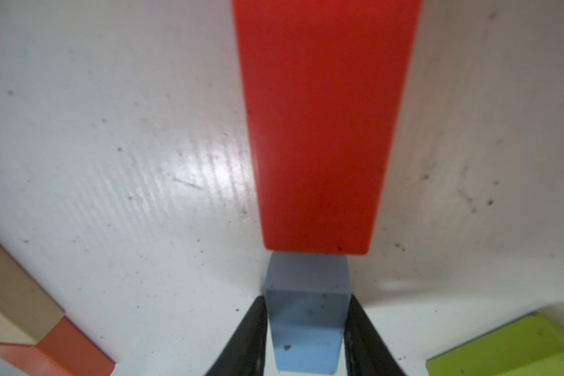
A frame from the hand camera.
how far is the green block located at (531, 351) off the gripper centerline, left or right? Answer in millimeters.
94 mm to the right
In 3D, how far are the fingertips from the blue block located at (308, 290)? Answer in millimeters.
about 27 mm
